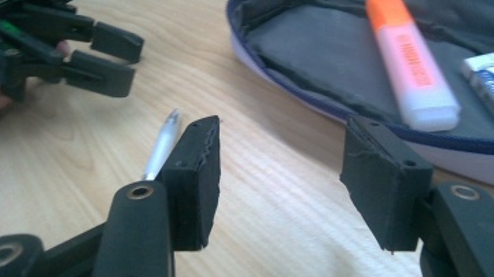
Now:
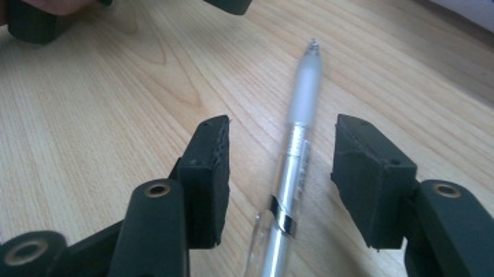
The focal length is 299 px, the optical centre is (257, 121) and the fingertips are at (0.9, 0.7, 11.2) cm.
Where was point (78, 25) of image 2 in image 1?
[10, 115]
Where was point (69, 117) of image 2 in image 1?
out of view
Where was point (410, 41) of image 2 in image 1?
[246, 102]
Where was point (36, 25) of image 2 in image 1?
out of view
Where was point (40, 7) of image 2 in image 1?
out of view
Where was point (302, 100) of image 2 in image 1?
[156, 157]
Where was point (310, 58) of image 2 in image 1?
[168, 125]
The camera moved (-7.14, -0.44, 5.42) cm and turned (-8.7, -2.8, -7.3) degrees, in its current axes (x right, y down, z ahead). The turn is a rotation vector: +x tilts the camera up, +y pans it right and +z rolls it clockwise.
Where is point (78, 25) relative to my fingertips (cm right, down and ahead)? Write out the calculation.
Match in image 1: (10, 115)
Lens distortion: small
Corrected for the turn = (10, 115) rotated by (8.7, 2.8, 7.3) degrees = (34, 40)
Parallax in x = 34 - 78 = -44 px
Pixels from centre = 34 - 257 = -223 px
Depth = (focal length * move right - pixels from centre * move ahead) / parallax = (299 * (-7.14) - (-223) * 5.42) / (-44) = (-2134.86 - (-1208.66)) / (-44) = -926.2 / (-44) = 21.1 cm
Right of the camera = (x - centre x) * depth / focal length = (78 - 257) * 21.1 / 299 = -12.6 cm
Down from the camera = (y - centre y) * depth / focal length = (25 - 121) * 21.1 / 299 = -6.8 cm
Offset = (right, down, depth) - fingertips = (-12.6, -6.8, 21.1) - (0.9, 0.7, 11.2) = (-13.5, -7.5, 9.9) cm
If I closed now, would that point be between the fingertips? no
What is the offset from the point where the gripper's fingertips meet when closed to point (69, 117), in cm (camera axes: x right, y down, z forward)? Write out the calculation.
Match in image 1: out of view, so can't triangulate
Estimated depth ~ 15.4 cm
Right of the camera = (x - centre x) * depth / focal length = (69 - 257) * 15.4 / 299 = -9.7 cm
Down from the camera = (y - centre y) * depth / focal length = (117 - 121) * 15.4 / 299 = -0.2 cm
Offset = (right, down, depth) - fingertips = (-9.7, -0.2, 15.4) - (0.9, 0.7, 11.2) = (-10.6, -0.9, 4.2) cm
If I closed now, would that point be between the fingertips? no
